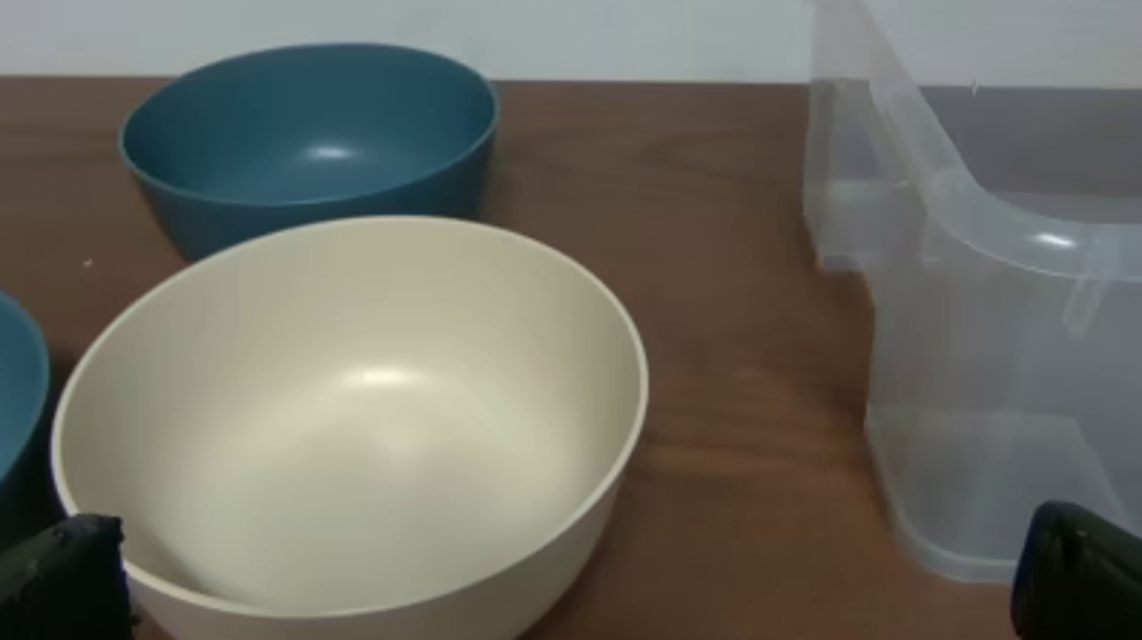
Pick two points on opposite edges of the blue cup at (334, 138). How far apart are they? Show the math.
Real size ≈ 15.9 cm
Edges: (133, 170), (496, 114)
Size in pixels = sqrt((496 - 133)^2 + (170 - 114)^2) = 367 px
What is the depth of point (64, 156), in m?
0.519
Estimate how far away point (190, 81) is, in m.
0.441
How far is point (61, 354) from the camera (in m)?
0.374
